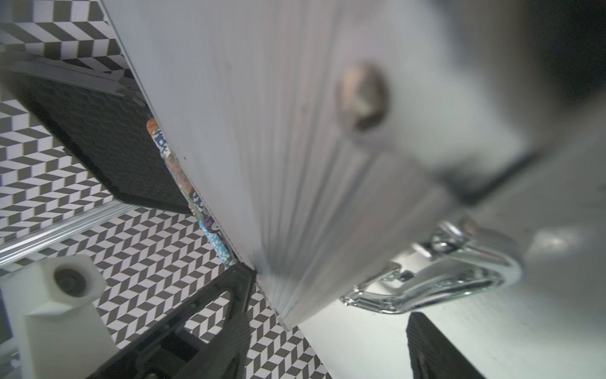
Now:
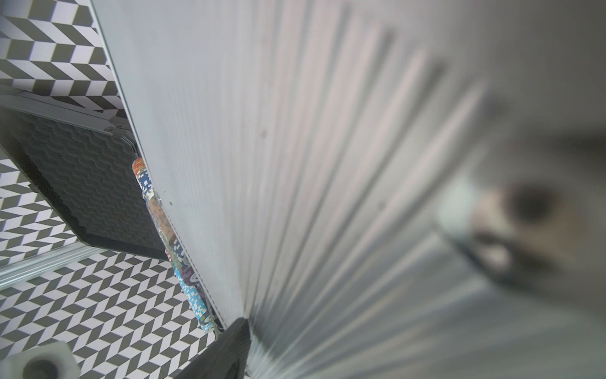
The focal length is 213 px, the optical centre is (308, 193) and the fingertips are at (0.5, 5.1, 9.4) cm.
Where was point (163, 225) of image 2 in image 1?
[182, 180]
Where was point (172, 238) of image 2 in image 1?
[191, 191]
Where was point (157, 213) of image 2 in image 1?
[175, 170]
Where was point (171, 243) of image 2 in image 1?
[191, 196]
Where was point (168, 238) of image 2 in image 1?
[188, 192]
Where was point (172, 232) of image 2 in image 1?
[190, 186]
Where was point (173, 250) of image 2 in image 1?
[194, 202]
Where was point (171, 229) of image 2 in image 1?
[189, 184]
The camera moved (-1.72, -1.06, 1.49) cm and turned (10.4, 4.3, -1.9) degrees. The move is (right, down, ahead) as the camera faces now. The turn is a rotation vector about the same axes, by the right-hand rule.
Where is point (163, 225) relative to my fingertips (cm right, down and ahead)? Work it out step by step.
In image 1: (182, 180)
Lens distortion: small, but non-square pixels can throw off triangulation
Depth ~ 25.1 cm
Right of the camera ~ -17.3 cm
Down from the camera ~ 3.5 cm
From the fingertips = (right, down, depth) - fingertips = (-17.3, 3.5, 25.1) - (0.5, 5.1, 9.4) = (-17.8, -1.6, 15.7) cm
Would closing now pinch that exact spot? no
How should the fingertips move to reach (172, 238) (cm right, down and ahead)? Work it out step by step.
In image 1: (191, 191)
Lens distortion: small, but non-square pixels can throw off triangulation
Depth ~ 25.2 cm
Right of the camera ~ -16.3 cm
Down from the camera ~ 4.9 cm
From the fingertips = (right, down, depth) - fingertips = (-16.3, 4.9, 25.2) - (0.5, 5.1, 9.4) = (-16.8, -0.2, 15.8) cm
Would closing now pinch that exact spot? no
